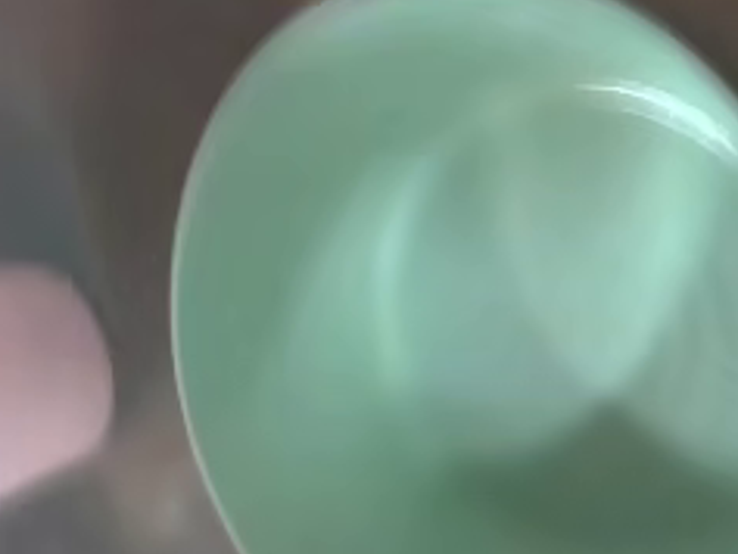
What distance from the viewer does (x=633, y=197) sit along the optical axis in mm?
172

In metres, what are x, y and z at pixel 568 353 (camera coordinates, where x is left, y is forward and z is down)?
(-0.037, 0.185, 0.014)

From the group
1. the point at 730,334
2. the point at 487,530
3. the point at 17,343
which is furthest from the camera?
the point at 17,343

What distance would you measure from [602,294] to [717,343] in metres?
0.023

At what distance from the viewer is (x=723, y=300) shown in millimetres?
165

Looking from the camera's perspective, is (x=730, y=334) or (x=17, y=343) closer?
(x=730, y=334)

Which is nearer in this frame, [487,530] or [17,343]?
[487,530]

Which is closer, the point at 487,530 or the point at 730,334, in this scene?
the point at 730,334

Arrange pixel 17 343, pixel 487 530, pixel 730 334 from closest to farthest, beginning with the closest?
pixel 730 334, pixel 487 530, pixel 17 343

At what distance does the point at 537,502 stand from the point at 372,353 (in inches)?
1.72

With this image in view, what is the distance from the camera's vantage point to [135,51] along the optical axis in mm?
264

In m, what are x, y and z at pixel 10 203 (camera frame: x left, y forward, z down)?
(0.105, 0.310, -0.021)

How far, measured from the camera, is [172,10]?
25.2 centimetres

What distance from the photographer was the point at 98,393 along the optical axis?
0.949ft

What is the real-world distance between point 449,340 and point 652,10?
0.072 meters

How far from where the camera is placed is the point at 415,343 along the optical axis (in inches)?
7.95

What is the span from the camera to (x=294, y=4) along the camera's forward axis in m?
0.227

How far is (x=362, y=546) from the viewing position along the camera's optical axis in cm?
19.1

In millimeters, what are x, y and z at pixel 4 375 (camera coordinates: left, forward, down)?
(92, 266, 25)

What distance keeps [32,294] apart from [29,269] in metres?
0.023

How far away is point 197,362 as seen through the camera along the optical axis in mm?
187

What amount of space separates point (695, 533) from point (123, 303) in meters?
0.172
